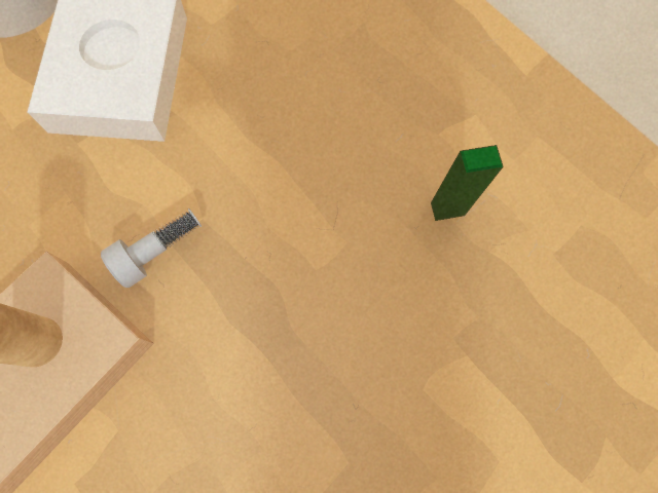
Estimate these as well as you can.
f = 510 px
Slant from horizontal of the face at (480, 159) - 0 degrees
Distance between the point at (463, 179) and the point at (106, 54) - 17.5 centimetres
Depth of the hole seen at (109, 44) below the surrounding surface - 0.5 centimetres
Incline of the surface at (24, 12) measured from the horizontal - 90 degrees
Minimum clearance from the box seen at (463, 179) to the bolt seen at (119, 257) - 10.3 centimetres
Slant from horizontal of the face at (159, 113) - 89 degrees
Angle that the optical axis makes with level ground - 73 degrees
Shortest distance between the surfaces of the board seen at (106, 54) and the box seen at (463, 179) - 12.9 centimetres
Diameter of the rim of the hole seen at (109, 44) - 2.8 centimetres
